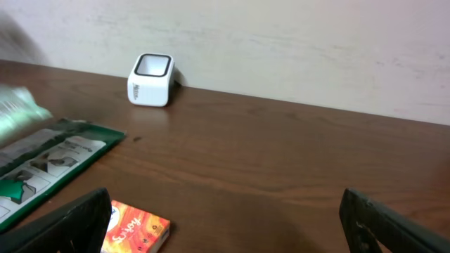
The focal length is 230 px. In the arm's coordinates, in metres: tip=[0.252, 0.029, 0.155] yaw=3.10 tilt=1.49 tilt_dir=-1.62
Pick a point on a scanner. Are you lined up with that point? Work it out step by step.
Scanner: pixel (150, 79)
Going straight down, the gripper lands: below the picture
Error right in the picture ≈ -0.149 m
Error up in the picture ≈ 0.402 m
Picture right, in the arm's axes = (cos(yaw), sin(yaw)) = (cos(3.10), sin(3.10)) = (-0.999, 0.042)
Picture up, in the arm's axes = (-sin(yaw), cos(yaw)) = (-0.042, -0.999)
Move = error right × picture right + error up × picture up = -0.149 × (-0.999, 0.042) + 0.402 × (-0.042, -0.999) = (0.132, -0.408) m
New position = tip + move = (0.252, 0.029) + (0.132, -0.408) = (0.384, -0.379) m
Length of the move = √(0.132² + (-0.408)²) = 0.429 m
Lined up (within 0.02 m)? 0.429 ≥ 0.02, so no
